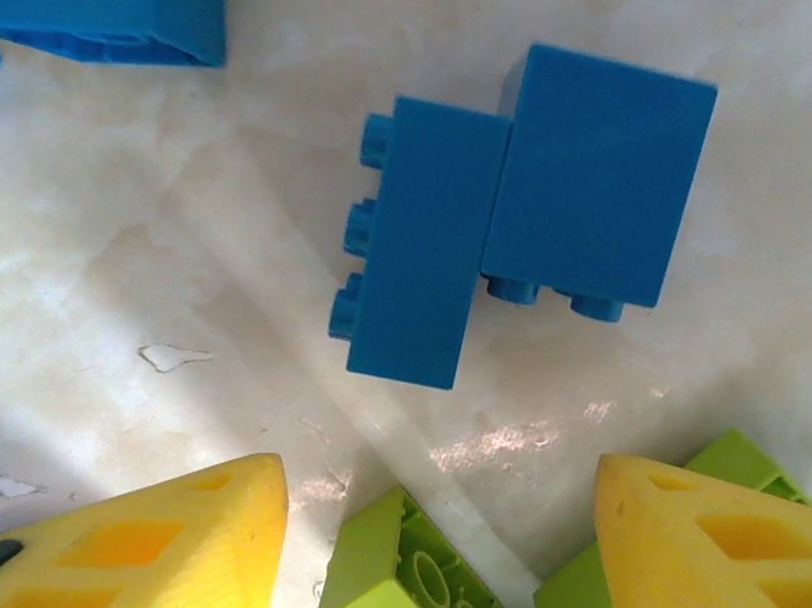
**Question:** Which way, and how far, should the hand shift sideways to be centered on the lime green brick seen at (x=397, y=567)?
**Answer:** 0.9 cm to the left.

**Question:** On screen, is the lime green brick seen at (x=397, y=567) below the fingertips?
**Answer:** Yes.

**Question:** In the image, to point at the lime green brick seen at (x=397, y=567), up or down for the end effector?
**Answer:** Down.

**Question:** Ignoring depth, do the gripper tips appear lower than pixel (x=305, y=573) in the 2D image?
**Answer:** No.

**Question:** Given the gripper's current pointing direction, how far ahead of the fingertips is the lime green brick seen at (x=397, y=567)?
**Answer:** Around 1.1 cm.

